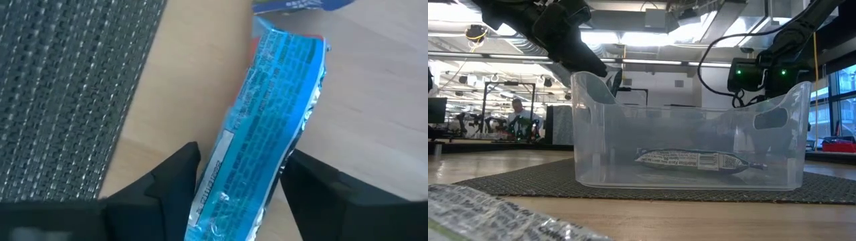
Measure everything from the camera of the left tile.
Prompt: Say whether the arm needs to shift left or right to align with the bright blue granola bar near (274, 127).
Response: right

